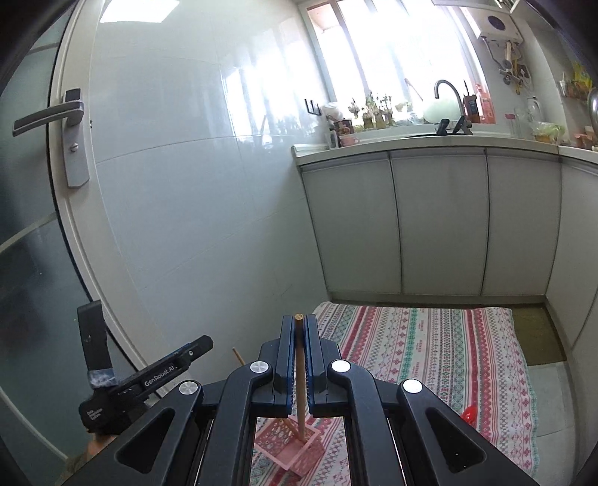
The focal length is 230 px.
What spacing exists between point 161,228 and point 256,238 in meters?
0.34

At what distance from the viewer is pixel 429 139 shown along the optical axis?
0.67 meters

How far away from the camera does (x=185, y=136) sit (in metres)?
0.49

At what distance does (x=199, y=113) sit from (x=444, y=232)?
988 millimetres

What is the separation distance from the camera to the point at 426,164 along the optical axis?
735mm

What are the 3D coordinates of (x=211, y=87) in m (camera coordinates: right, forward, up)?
(-0.282, 0.534, 0.556)

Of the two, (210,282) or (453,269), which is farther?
(453,269)

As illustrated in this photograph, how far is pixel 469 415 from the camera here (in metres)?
0.26

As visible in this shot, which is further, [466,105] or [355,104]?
[355,104]

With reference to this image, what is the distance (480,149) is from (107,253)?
1.11 meters

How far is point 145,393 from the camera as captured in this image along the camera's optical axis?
5.46 inches

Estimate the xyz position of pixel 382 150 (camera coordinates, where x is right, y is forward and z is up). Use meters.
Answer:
(0.320, 0.779, 0.435)

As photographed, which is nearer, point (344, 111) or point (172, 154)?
point (172, 154)

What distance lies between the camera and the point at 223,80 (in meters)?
0.57

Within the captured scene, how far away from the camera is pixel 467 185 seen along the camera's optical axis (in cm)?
68.5

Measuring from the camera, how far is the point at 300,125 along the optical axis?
3.281ft

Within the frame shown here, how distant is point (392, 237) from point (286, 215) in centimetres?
46.4

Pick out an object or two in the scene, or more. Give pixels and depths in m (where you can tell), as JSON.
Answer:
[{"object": "basket", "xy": [288, 445], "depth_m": 0.325}, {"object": "handle", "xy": [49, 120]}, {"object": "tiled wall", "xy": [187, 187], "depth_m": 0.522}]
